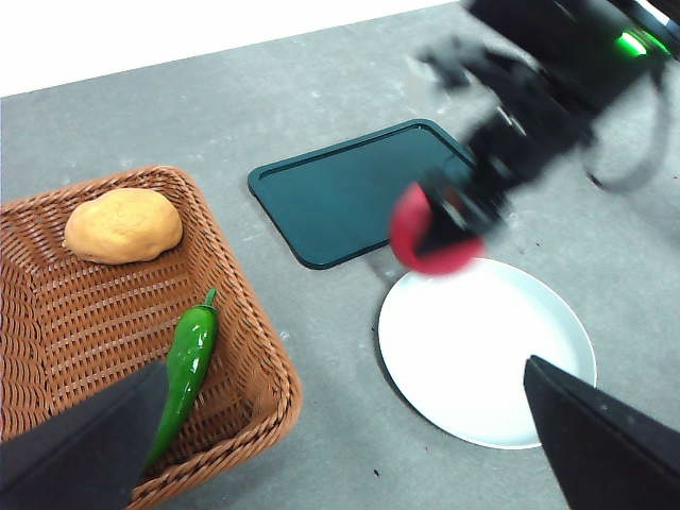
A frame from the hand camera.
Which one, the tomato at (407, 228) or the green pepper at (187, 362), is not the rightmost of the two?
the green pepper

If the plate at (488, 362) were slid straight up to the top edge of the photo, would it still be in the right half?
yes

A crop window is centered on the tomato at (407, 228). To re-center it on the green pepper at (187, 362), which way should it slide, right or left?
left

